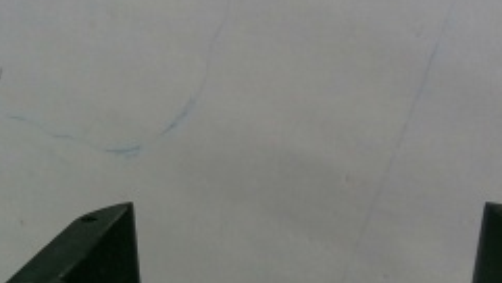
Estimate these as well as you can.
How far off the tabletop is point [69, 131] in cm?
about 0.0cm
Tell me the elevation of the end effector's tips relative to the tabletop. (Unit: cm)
about 4.7cm
